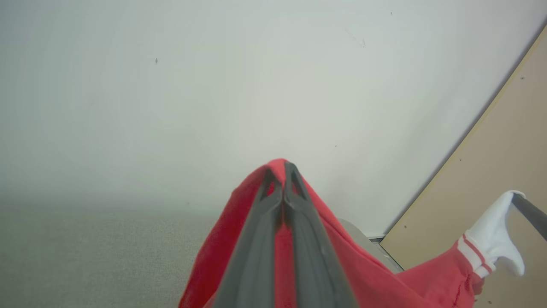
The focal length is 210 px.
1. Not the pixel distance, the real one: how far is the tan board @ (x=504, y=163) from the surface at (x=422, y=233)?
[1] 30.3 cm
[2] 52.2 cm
[2]
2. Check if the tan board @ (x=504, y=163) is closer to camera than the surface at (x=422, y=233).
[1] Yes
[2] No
[1]
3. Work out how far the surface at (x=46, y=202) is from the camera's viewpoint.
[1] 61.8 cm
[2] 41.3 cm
[2]
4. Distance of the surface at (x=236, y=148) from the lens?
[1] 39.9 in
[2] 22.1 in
[2]
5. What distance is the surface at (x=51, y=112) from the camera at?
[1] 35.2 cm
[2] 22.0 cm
[1]
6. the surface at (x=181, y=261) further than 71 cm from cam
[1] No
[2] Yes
[1]
